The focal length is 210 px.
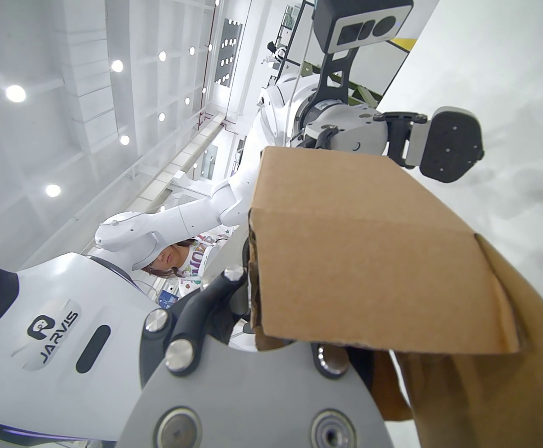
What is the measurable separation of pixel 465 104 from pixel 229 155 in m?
6.132

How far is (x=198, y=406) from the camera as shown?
49 millimetres

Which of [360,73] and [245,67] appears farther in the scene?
[245,67]

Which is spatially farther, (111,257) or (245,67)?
(245,67)

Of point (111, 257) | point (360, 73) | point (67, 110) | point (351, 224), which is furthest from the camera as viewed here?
point (67, 110)

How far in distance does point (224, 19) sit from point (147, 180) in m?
4.492

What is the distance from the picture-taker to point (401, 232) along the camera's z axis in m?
0.063

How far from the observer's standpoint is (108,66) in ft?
11.288

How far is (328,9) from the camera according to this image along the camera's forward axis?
0.409 ft

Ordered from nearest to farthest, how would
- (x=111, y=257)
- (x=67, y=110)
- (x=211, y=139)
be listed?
1. (x=111, y=257)
2. (x=67, y=110)
3. (x=211, y=139)

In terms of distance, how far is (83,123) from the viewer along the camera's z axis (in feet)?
11.484

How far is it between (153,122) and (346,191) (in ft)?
19.589

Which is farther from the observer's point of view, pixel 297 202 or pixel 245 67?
pixel 245 67

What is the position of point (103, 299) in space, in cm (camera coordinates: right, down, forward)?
(-28.3, 12.7, 32.8)

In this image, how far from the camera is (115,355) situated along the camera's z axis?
0.307m

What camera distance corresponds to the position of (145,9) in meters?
3.206

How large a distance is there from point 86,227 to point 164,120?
10.405 ft

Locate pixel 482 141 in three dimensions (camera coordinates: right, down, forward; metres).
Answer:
(0.153, -0.059, 0.133)

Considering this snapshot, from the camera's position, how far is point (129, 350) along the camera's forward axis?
324 mm

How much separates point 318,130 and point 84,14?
5.203 m

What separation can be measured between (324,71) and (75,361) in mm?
495

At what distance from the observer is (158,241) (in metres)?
0.501

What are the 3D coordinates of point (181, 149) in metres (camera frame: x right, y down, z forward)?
(-2.702, -2.248, 5.829)
